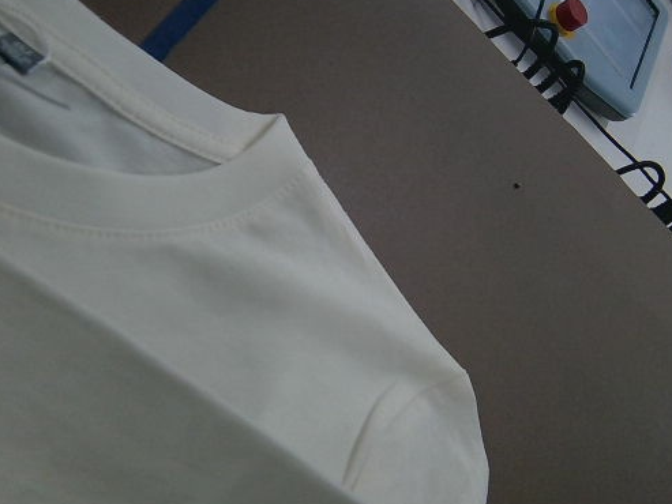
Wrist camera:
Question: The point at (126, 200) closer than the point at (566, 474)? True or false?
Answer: True.

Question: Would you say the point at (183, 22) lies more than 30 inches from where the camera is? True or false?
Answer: False.

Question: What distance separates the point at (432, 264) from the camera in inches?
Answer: 11.8 inches.

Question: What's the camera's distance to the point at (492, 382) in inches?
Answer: 11.9 inches.

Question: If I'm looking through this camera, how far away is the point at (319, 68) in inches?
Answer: 11.5 inches.

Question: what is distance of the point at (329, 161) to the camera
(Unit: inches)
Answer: 11.1 inches.

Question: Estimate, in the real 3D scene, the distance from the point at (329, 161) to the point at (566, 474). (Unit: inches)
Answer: 7.7 inches.

